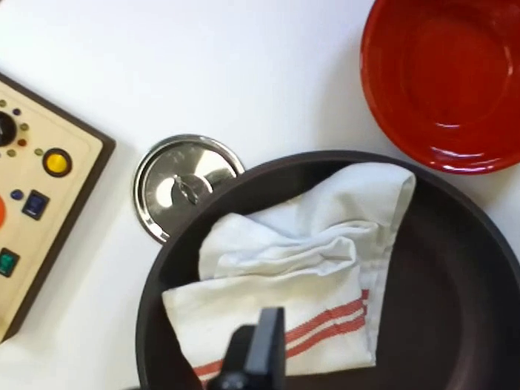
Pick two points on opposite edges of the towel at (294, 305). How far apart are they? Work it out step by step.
Physical span ≈ 14.1 cm
Edge pixels: (286, 202), (300, 375)
Apparent span = √((300 - 286)² + (375 - 202)²) = 174 px
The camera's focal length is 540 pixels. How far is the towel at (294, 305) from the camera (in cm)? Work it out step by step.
Depth = focal length × physical span / apparent span = 540 × 14.1 / 174 = 43.8 cm
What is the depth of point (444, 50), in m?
0.43
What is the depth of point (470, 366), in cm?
46.3
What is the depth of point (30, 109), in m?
0.42
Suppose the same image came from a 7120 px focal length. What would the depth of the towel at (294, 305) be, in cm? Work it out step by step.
Depth = focal length × physical span / apparent span = 7120 × 14.1 / 174 = 577.0 cm
